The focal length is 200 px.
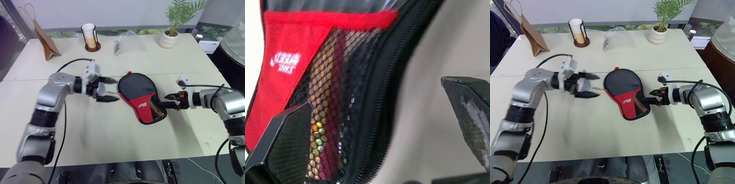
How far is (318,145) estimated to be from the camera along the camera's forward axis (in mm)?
120

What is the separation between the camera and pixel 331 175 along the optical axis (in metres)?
0.108

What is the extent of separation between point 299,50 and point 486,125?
123mm

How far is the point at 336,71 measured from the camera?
123 millimetres

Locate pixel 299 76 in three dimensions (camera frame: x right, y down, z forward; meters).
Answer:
(-0.048, -0.011, 0.138)

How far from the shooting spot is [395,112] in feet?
0.403

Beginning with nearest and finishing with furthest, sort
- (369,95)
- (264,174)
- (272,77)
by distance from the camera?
(264,174), (369,95), (272,77)

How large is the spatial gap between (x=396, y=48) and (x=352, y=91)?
0.035 m

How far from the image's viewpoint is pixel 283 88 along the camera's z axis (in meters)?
0.145

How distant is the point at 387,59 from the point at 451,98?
38mm

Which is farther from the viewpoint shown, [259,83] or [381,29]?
[259,83]

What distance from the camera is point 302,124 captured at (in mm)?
89

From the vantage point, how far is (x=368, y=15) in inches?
4.71

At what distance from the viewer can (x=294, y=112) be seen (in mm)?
83

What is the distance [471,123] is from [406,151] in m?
0.046

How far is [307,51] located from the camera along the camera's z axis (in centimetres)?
13.7

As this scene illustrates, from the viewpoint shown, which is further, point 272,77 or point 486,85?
point 272,77

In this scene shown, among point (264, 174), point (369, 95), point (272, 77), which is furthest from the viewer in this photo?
point (272, 77)

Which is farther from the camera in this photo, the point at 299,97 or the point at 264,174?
the point at 299,97

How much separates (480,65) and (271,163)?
113 millimetres

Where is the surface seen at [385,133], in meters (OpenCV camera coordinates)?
(0.010, 0.024, 0.117)

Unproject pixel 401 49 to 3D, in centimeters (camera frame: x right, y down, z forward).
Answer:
(1.9, -2.3, 11.0)

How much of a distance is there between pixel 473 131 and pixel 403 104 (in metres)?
0.048
